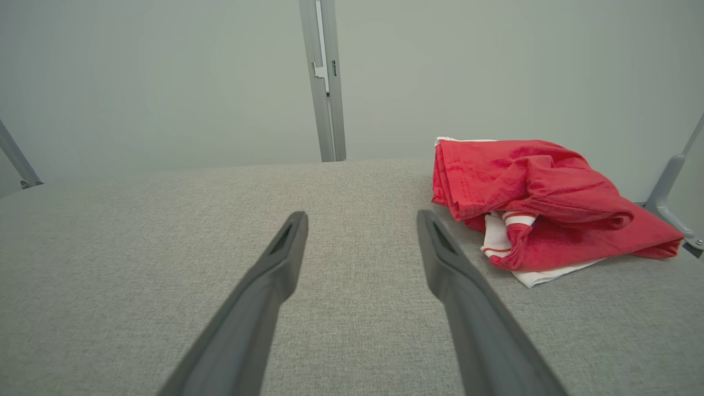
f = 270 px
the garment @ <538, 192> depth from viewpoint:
221 mm
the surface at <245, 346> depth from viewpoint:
60 mm
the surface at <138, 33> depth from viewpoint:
639 mm
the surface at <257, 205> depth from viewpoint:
349 mm
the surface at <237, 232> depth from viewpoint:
303 mm
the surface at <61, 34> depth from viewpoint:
639 mm
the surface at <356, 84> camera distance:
694 mm
